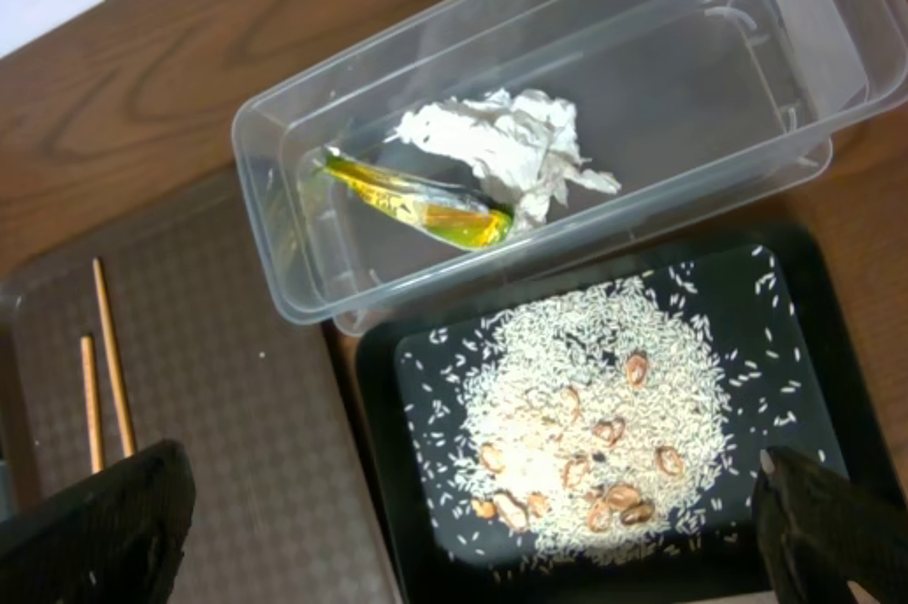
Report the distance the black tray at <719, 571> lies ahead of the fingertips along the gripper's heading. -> It's 6.2 inches.
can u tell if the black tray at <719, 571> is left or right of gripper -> Should be right.
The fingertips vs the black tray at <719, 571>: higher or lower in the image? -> The fingertips are higher in the image.
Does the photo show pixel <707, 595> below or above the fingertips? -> In the photo, pixel <707, 595> is below the fingertips.
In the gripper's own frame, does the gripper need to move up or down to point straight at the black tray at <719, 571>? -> It's down in the gripper's frame.
